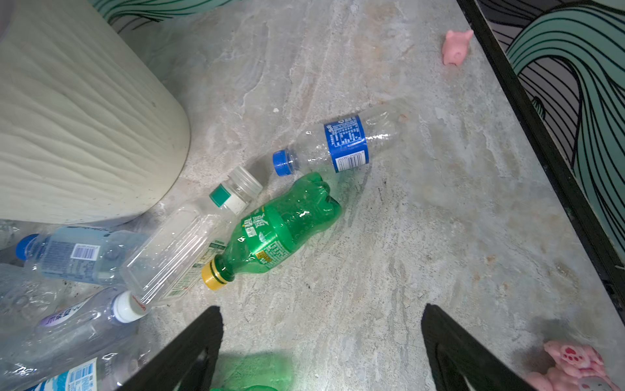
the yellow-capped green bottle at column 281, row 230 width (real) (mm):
58
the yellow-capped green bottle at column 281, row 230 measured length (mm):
135
